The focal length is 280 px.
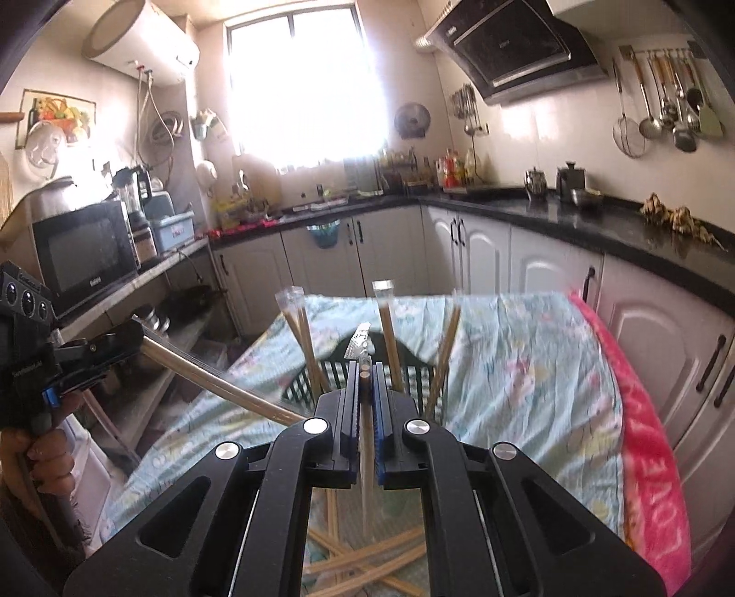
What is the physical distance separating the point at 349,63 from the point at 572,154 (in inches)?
70.63

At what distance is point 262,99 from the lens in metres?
1.660

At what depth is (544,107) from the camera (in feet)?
3.046

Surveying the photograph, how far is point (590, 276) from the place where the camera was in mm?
518

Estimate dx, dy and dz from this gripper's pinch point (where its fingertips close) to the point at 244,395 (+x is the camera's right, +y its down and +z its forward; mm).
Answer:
(-73, 19, 22)

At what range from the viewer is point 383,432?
7.4 cm

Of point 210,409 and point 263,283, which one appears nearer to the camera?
point 210,409

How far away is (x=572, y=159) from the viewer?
2.983ft

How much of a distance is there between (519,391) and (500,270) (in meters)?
0.704

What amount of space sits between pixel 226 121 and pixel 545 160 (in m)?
2.111

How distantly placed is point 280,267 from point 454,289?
3.185 feet

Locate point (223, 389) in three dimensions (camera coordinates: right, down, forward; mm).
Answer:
(-88, 54, 154)

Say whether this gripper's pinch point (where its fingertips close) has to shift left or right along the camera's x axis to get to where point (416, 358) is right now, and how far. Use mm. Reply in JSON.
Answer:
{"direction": "right", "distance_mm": 54}

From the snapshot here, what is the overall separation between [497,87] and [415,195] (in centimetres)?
85.5

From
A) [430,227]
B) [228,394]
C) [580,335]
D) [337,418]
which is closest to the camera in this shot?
[337,418]

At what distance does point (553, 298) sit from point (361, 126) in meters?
1.899

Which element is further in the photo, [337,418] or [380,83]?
[380,83]

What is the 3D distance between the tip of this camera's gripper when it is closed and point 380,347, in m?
0.180

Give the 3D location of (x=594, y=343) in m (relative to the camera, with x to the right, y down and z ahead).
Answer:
(0.423, 0.078, 0.389)

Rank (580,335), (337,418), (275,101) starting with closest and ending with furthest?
(337,418), (580,335), (275,101)

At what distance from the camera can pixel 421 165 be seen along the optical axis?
75.43 inches

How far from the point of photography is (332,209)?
1.576 metres

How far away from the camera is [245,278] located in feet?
5.099

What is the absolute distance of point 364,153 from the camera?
1902mm

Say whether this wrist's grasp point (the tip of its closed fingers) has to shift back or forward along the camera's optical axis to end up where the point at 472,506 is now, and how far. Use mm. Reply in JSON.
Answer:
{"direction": "back", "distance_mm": 82}

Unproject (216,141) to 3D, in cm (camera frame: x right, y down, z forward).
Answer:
(-110.4, -118.9, 163.0)
